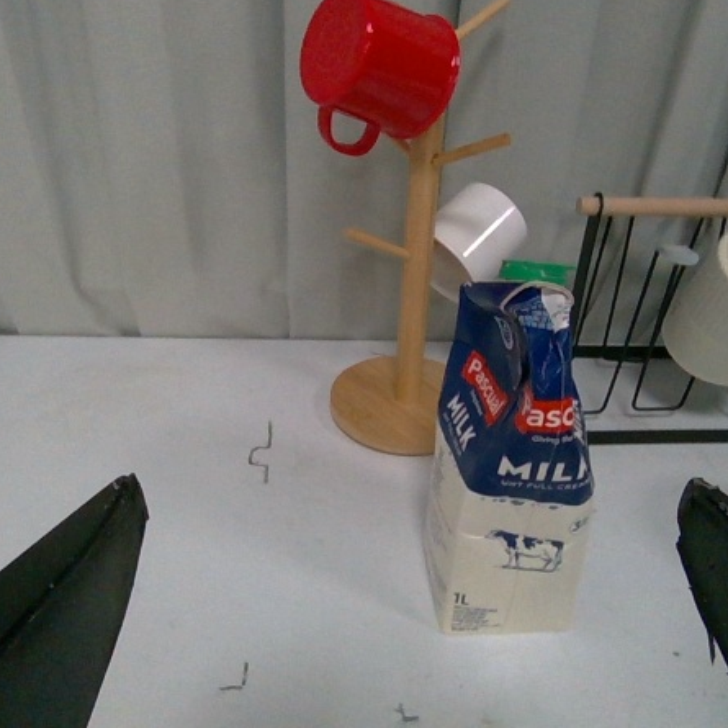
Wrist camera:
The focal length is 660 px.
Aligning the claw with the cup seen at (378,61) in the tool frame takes 1.2cm right and 2.7cm up.
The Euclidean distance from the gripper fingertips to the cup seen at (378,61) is 30.1cm.
